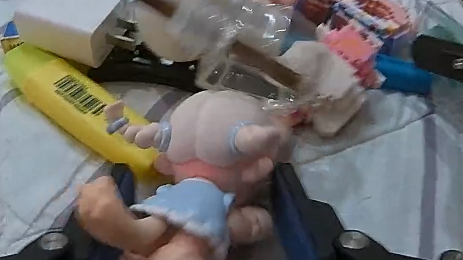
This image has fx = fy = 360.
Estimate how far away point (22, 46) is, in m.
0.166
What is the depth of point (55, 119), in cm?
14.7
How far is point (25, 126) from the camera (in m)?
0.145
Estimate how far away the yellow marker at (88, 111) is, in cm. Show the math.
True span: about 2.5 cm
Endpoints: (70, 136), (105, 89)
Span in pixels = sqrt((105 - 70)^2 + (136 - 89)^2) = 59 px
Depth = focal length * true span / span in pixels = 360 * 2.5 / 59 = 15.3 cm
